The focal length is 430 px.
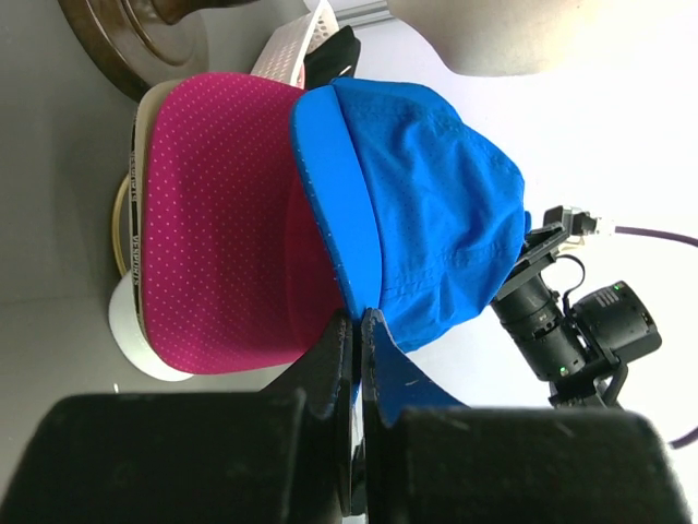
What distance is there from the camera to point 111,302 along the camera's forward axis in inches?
11.28

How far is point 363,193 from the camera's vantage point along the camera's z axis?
0.182m

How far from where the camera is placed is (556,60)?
0.923ft

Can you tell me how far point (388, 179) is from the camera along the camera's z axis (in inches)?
7.53

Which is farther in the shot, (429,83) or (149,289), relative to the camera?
(429,83)

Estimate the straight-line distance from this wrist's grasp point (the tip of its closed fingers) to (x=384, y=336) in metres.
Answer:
0.037

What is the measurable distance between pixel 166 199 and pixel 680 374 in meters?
0.874

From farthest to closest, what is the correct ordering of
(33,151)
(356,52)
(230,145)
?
(356,52) > (33,151) > (230,145)

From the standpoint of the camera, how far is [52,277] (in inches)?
9.75

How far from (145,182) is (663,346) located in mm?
858

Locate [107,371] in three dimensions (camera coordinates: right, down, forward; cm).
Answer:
(-16.4, 7.2, 28.0)

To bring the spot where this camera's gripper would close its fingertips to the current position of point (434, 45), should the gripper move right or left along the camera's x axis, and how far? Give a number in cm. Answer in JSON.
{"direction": "right", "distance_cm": 5.7}

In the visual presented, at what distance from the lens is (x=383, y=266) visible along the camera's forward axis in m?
0.180

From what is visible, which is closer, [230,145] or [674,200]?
[230,145]

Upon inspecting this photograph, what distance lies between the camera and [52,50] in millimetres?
262

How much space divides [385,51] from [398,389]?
2.942 ft

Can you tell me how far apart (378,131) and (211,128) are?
0.085m

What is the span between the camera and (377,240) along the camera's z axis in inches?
7.04

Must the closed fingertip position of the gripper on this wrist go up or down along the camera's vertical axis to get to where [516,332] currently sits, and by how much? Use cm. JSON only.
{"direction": "down", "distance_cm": 5.1}

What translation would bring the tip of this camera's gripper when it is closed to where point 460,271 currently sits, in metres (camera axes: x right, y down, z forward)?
(0.052, -0.015, 0.064)

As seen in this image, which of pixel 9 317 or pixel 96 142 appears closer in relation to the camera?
pixel 9 317

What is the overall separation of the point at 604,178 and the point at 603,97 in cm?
14.6

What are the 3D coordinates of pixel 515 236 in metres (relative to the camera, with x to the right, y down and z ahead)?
(0.084, -0.014, 0.222)

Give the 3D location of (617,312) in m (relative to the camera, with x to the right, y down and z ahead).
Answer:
(0.248, 0.047, 0.398)

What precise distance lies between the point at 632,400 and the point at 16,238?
892 millimetres

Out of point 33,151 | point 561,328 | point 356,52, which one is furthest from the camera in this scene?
point 356,52

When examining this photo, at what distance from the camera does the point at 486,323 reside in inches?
31.52
